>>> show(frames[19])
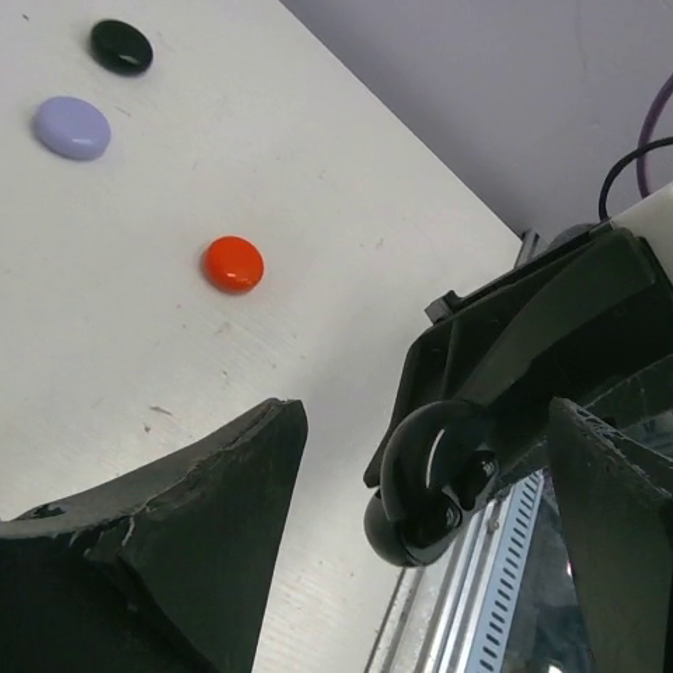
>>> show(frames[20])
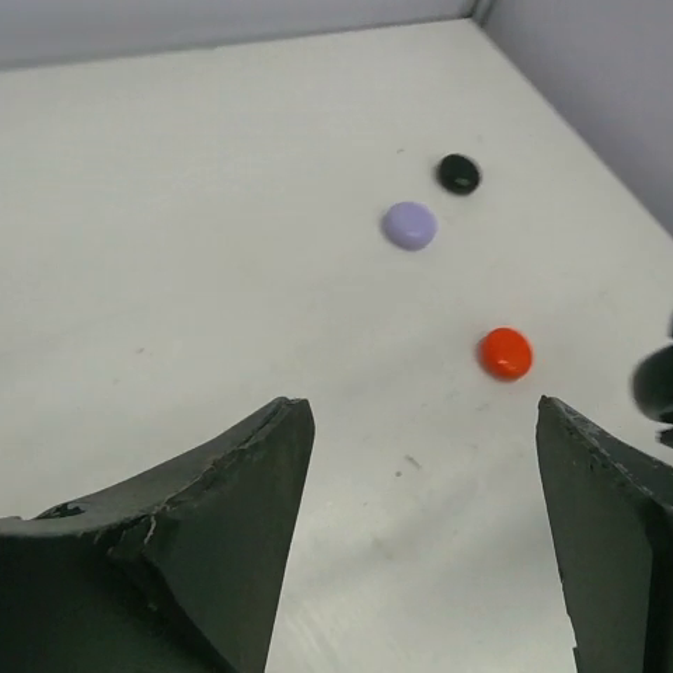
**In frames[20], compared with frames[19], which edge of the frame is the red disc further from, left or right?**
left

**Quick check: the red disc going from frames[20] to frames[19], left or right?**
left

